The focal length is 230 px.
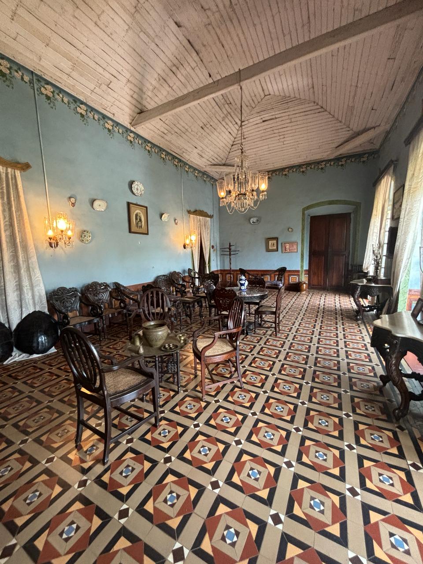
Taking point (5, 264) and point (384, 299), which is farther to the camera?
point (384, 299)

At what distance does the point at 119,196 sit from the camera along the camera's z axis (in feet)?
16.8

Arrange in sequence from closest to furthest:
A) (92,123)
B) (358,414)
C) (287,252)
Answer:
(358,414), (92,123), (287,252)

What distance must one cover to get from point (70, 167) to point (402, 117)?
6233mm

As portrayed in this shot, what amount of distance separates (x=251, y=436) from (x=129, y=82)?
539 centimetres

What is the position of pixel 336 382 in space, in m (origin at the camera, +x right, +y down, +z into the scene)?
(1.42, 1.15, 2.67)

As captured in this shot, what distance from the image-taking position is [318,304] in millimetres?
6359

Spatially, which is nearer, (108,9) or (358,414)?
(358,414)

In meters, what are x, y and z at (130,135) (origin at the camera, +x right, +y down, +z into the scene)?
(-1.84, -3.33, 5.30)

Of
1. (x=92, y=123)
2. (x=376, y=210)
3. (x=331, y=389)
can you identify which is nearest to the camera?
(x=331, y=389)

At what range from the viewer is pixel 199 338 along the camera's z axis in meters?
2.74

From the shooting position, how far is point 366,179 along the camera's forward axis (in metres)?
7.15

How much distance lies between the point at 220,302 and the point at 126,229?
3.23m

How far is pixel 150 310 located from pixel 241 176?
3.03 meters

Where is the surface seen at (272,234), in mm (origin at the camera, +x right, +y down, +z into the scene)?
(2238, -1737, 8586)

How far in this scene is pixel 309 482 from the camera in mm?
1543

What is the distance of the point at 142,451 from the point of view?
1.83 metres

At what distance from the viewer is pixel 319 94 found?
16.1 ft

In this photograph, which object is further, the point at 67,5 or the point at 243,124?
the point at 243,124

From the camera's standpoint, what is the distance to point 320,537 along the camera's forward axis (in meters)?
1.24

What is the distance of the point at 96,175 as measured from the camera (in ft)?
15.2

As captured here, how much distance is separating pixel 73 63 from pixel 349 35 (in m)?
3.80

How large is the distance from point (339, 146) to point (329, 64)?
3150mm
